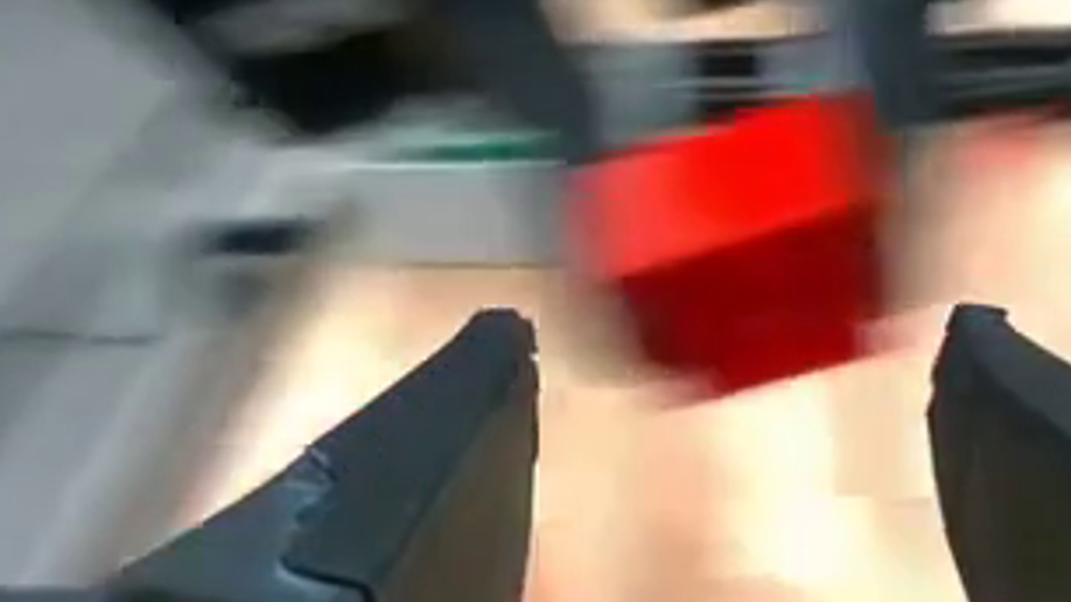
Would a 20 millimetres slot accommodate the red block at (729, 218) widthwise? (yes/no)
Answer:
No
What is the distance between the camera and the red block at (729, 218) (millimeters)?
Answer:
136
